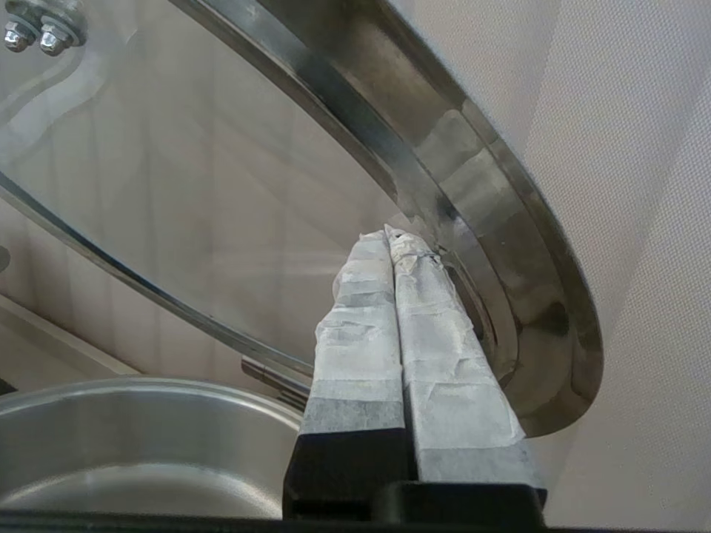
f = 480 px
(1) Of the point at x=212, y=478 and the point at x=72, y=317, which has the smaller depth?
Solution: point at x=212, y=478
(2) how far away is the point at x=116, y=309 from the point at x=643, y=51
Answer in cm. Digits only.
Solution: 50.8
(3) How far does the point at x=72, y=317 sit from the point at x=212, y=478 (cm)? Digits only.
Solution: 32.4
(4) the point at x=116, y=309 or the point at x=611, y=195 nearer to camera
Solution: point at x=611, y=195
